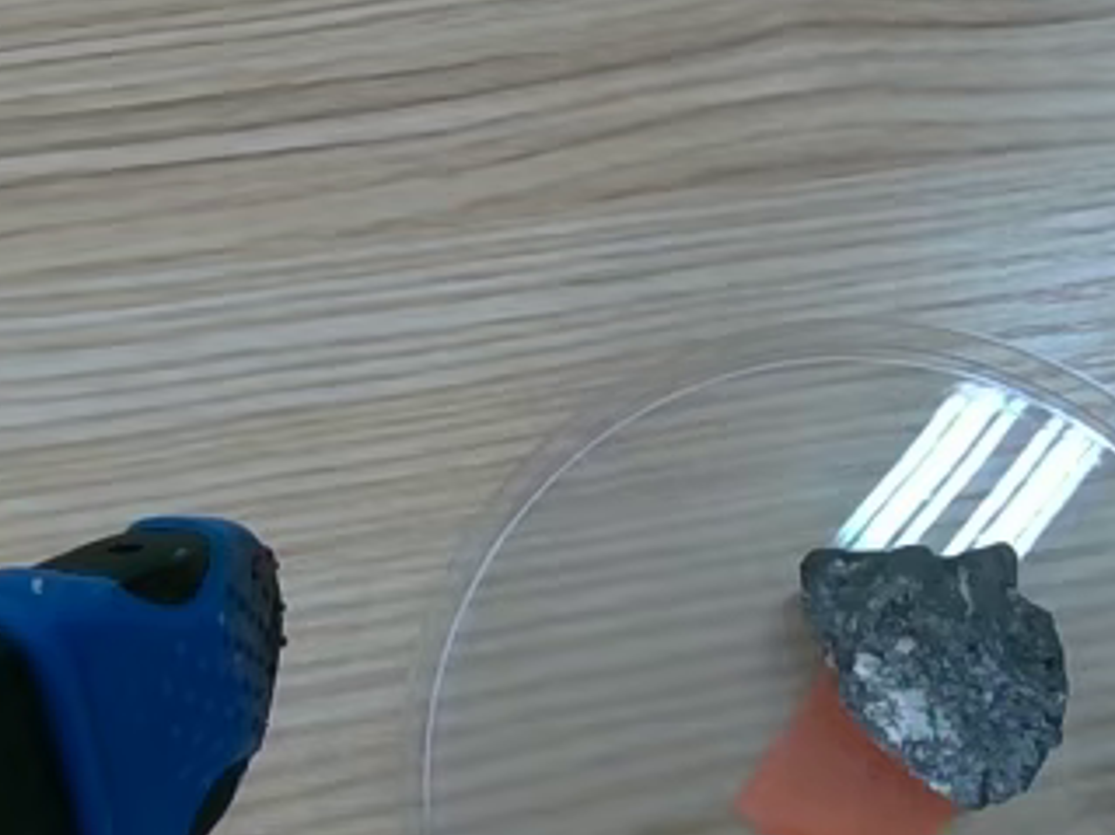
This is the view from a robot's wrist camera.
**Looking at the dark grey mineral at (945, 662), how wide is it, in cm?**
Around 2.3 centimetres across.

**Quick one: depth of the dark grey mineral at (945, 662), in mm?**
Looks like 140 millimetres.

